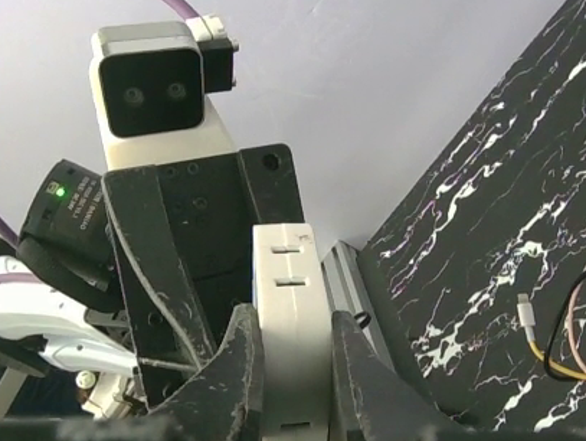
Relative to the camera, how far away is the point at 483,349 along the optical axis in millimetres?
464

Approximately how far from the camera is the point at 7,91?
67.7 cm

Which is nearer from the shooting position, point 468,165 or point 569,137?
point 569,137

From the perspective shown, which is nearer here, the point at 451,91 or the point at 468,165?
the point at 468,165

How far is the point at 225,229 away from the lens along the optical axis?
0.240 metres

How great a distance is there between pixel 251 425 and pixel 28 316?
1.435 ft

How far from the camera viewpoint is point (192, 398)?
0.283ft

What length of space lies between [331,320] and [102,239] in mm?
196

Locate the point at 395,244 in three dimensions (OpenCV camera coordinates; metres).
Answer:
(0.123, 0.029, 0.677)

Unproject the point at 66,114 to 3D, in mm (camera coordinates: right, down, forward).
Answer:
(-273, -128, 695)

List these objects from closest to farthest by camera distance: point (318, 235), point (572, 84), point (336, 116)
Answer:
1. point (572, 84)
2. point (336, 116)
3. point (318, 235)

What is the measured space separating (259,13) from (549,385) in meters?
0.503

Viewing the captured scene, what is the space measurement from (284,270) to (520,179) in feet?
1.492

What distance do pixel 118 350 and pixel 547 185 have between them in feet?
1.355

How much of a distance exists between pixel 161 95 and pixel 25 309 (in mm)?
291

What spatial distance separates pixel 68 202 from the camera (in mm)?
293

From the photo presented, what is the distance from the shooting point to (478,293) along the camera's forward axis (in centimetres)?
50.5

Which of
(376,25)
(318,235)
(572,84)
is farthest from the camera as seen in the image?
(318,235)

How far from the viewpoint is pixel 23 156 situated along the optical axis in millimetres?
715

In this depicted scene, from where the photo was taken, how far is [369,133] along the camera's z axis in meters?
0.744

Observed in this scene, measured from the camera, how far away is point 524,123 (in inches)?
22.52

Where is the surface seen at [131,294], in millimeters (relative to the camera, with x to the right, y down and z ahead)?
(-63, 29, 221)

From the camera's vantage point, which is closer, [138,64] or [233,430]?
[233,430]
